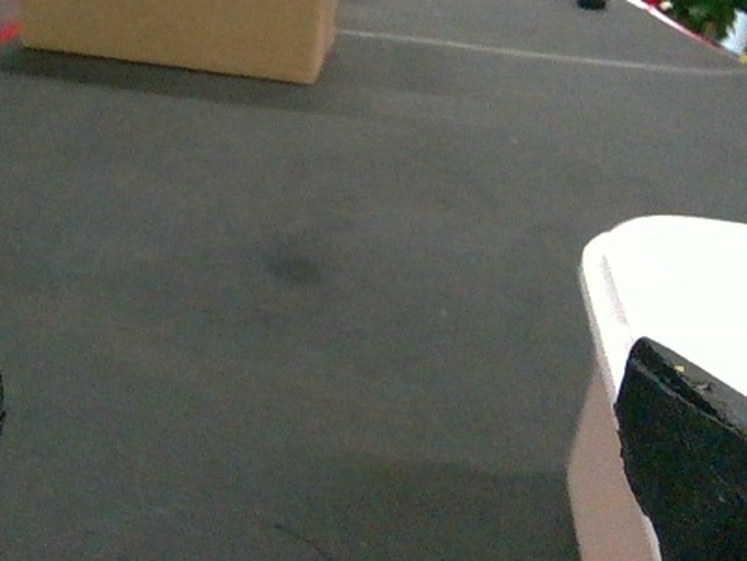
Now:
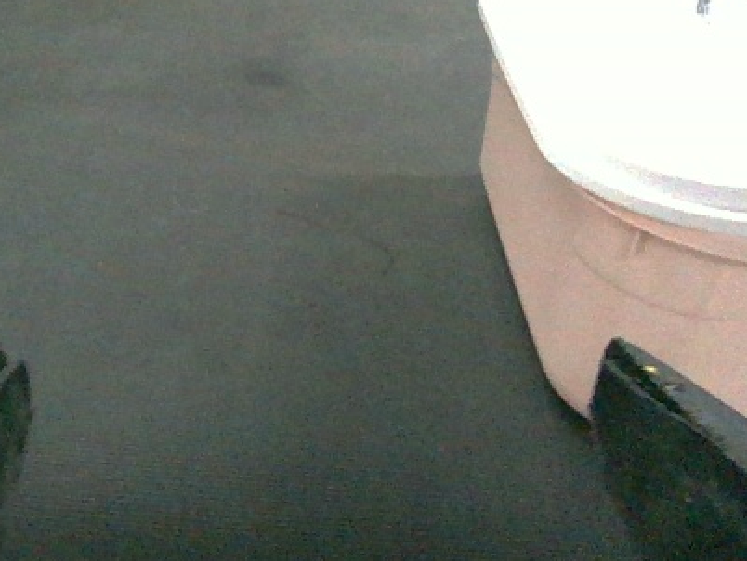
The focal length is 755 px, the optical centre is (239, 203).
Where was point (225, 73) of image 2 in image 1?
[246, 255]
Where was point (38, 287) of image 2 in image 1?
out of view
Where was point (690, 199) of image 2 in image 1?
out of view
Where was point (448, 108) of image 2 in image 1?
[522, 338]
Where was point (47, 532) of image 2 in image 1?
out of view
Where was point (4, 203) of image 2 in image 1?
out of view
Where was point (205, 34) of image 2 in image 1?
[232, 190]
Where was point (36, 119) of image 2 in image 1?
out of view
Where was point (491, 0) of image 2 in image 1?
[600, 289]
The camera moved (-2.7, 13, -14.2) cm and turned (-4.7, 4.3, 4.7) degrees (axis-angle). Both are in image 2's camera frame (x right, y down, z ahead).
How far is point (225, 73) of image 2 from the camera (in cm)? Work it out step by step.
Same point in image 1: (246, 255)
Lens distortion: small
Without the rotation = (246, 255) rotated by (4.7, -4.3, -4.7) degrees = (191, 195)
Disparity in y = 195 - 73 = 122 px
Pixels from centre = 195 - 203 = -8 px
Depth = (focal length * move down - pixels from centre * move ahead) / disparity = (755 * 13 - (-8) * (-14.2)) / 122 = (9815 - 113.6) / 122 = 9701.4 / 122 = 79.5 cm
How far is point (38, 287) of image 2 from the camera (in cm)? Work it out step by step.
Same point in image 1: out of view, so can't triangulate
Depth by eye: about 46.8 cm
